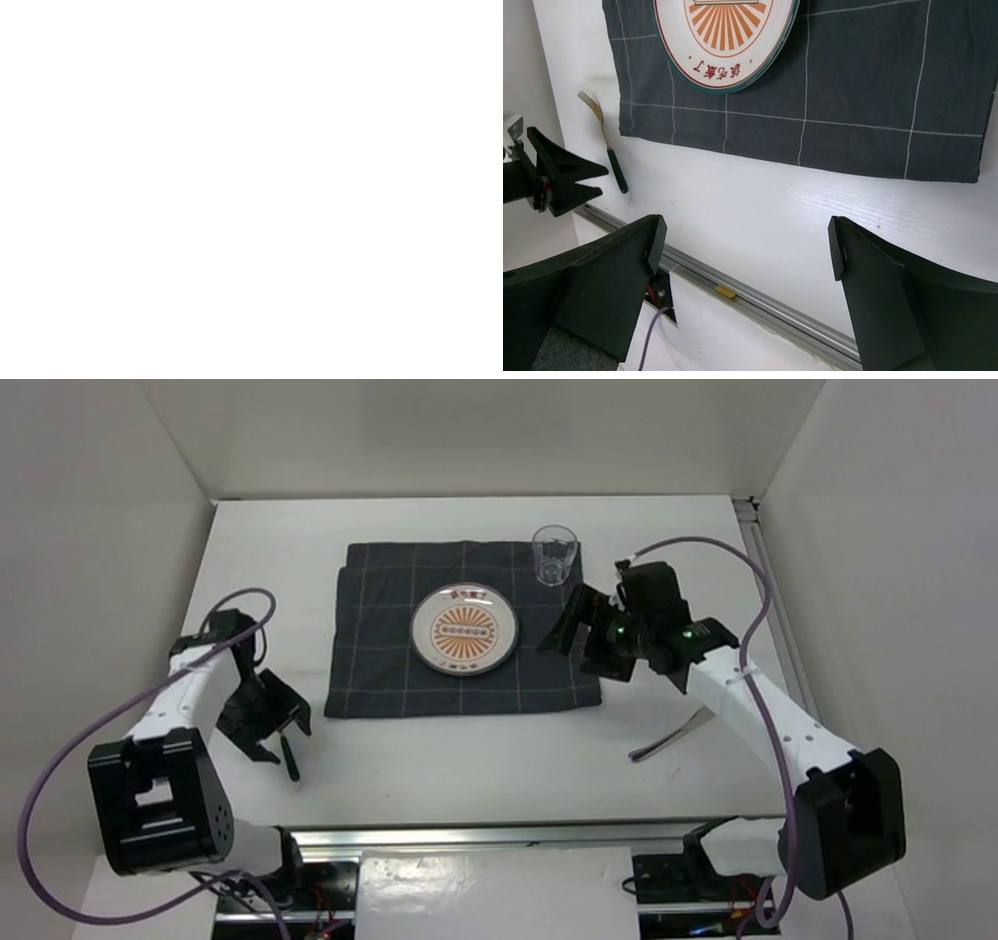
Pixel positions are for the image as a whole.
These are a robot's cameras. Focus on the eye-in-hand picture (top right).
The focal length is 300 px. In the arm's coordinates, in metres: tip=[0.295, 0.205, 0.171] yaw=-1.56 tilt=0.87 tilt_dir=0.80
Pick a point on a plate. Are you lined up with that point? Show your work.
Plate: pixel (728, 39)
Where the gripper would land if it went straight down: (863, 165)
Offset right in the picture ≈ -0.151 m
Offset up in the picture ≈ 0.111 m
Picture right, in the arm's axes = (cos(yaw), sin(yaw)) = (cos(-1.56), sin(-1.56)) = (0.011, -1.000)
Picture up, in the arm's axes = (-sin(yaw), cos(yaw)) = (1.000, 0.011)
Move = offset right × picture right + offset up × picture up = -0.151 × (0.011, -1.000) + 0.111 × (1.000, 0.011) = (0.109, 0.152) m
Target = tip + move = (0.295, 0.205) + (0.109, 0.152) = (0.404, 0.357) m
Length of the move = √(0.109² + 0.152²) = 0.187 m
Lined up (within 0.02 m)? 0.187 ≥ 0.02, so no
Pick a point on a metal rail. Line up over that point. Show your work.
Metal rail: pixel (758, 302)
Where the gripper would land if it went straight down: (863, 165)
Offset right in the picture ≈ -0.127 m
Offset up in the picture ≈ -0.214 m
Picture right, in the arm's axes = (cos(yaw), sin(yaw)) = (cos(-1.56), sin(-1.56)) = (0.011, -1.000)
Picture up, in the arm's axes = (-sin(yaw), cos(yaw)) = (1.000, 0.011)
Move = offset right × picture right + offset up × picture up = -0.127 × (0.011, -1.000) + (-0.214) × (1.000, 0.011) = (-0.215, 0.125) m
Target = tip + move = (0.295, 0.205) + (-0.215, 0.125) = (0.080, 0.330) m
Length of the move = √((-0.215)² + 0.125²) = 0.249 m
Lined up to begin with (within 0.02 m)? 0.249 ≥ 0.02, so no
